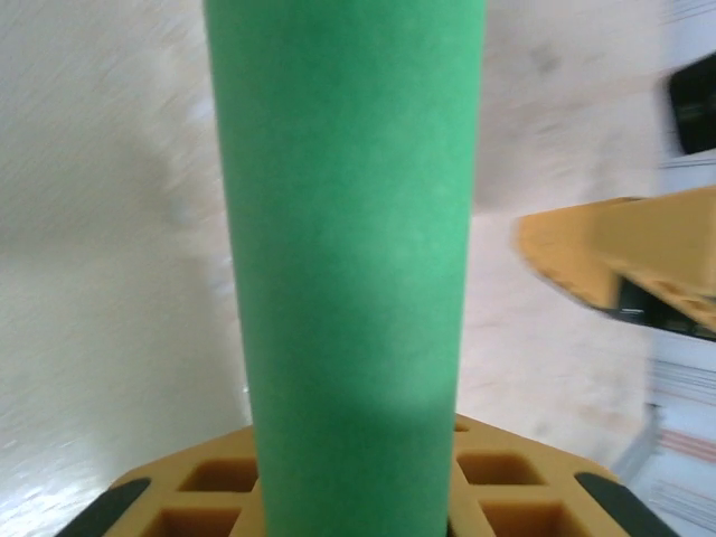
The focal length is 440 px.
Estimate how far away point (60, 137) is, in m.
0.14
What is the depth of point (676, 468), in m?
0.65
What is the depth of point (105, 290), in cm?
14.9
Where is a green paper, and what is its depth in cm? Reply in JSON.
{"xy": [347, 97], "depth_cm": 3.8}
